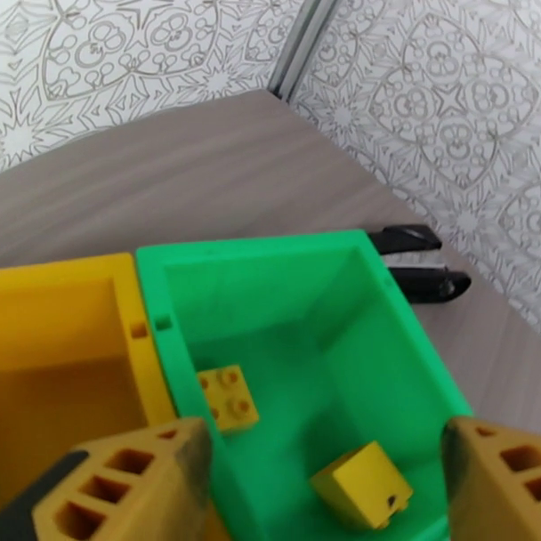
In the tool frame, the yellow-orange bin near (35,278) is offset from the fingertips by 11.0 centimetres to the left, 2.8 centimetres up and 3.5 centimetres forward.
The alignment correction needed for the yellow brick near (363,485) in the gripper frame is 1.9 centimetres to the right and 8.2 centimetres down.
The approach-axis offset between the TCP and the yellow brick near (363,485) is 2.8 centimetres.
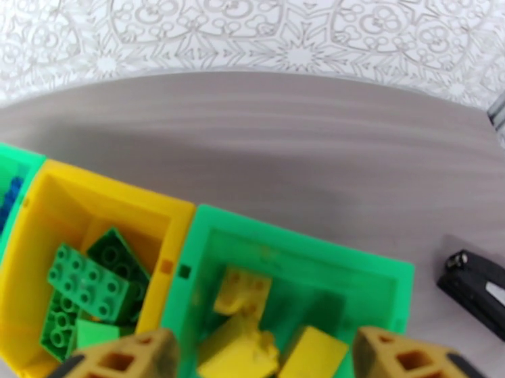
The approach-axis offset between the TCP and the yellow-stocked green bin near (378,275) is 4.6 centimetres.
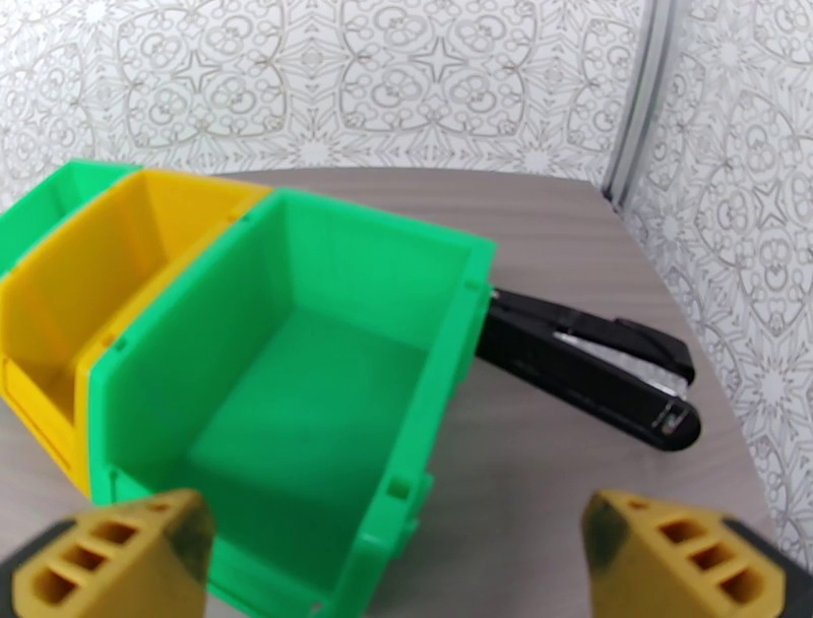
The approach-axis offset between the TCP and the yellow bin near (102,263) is 15.4 centimetres.
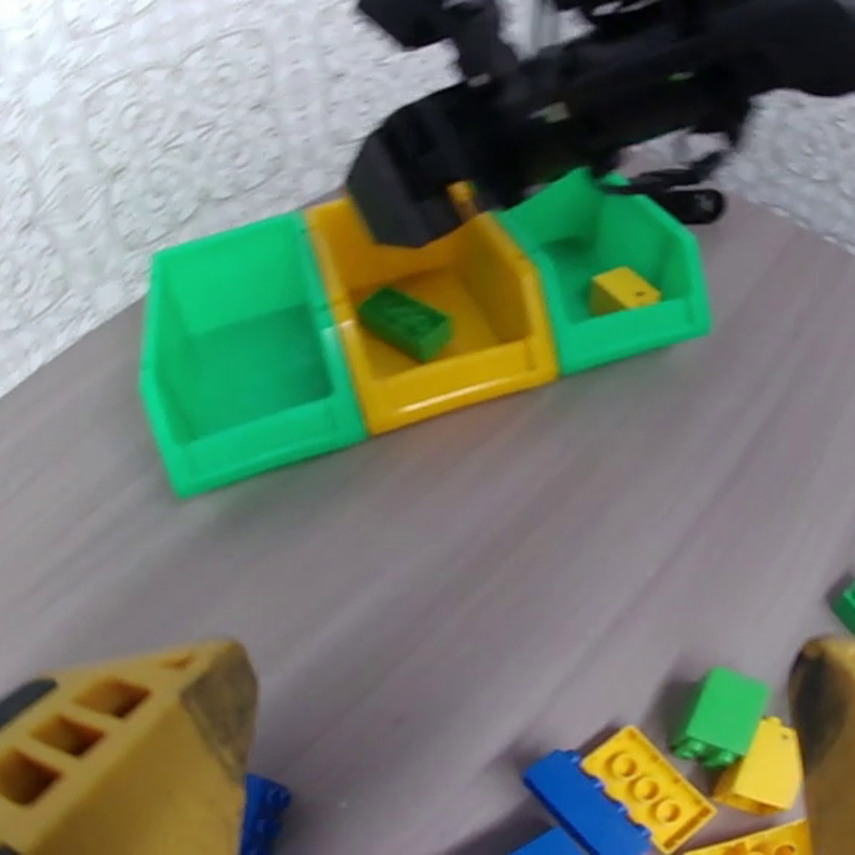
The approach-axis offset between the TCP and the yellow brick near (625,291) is 35.4 centimetres.
